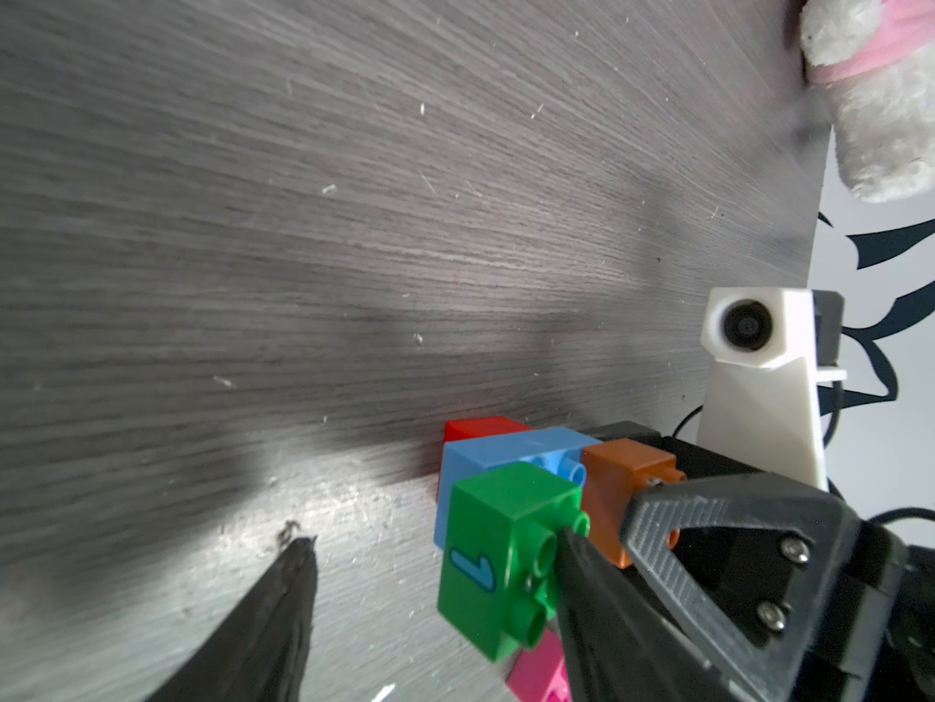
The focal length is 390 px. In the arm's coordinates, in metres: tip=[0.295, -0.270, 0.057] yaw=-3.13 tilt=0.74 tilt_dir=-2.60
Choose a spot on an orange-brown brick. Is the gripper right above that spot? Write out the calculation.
Orange-brown brick: pixel (617, 486)
Spot straight below the gripper: (431, 559)
Offset right in the image ≈ 0.063 m
Offset up in the image ≈ 0.003 m
Image right, in the arm's axes = (cos(yaw), sin(yaw)) = (cos(-3.13), sin(-3.13)) = (-1.000, -0.012)
Image up, in the arm's axes = (-sin(yaw), cos(yaw)) = (0.012, -1.000)
Move = offset right × image right + offset up × image up = 0.063 × (-1.000, -0.012) + 0.003 × (0.012, -1.000) = (-0.063, -0.004) m
Target = tip + move = (0.295, -0.270) + (-0.063, -0.004) = (0.232, -0.274) m
Length of the move = √((-0.063)² + (-0.004)²) = 0.063 m
Lined up (within 0.02 m)? 0.063 ≥ 0.02, so no
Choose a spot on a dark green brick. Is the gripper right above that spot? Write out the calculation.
Dark green brick: pixel (502, 547)
Spot straight below the gripper: (431, 559)
Offset right in the image ≈ 0.003 m
Offset up in the image ≈ 0.012 m
Image right, in the arm's axes = (cos(yaw), sin(yaw)) = (cos(-3.13), sin(-3.13)) = (-1.000, -0.012)
Image up, in the arm's axes = (-sin(yaw), cos(yaw)) = (0.012, -1.000)
Move = offset right × image right + offset up × image up = 0.003 × (-1.000, -0.012) + 0.012 × (0.012, -1.000) = (-0.003, -0.012) m
Target = tip + move = (0.295, -0.270) + (-0.003, -0.012) = (0.292, -0.282) m
Length of the move = √((-0.003)² + (-0.012)²) = 0.012 m
Lined up (within 0.02 m)? 0.012 < 0.02, so yes
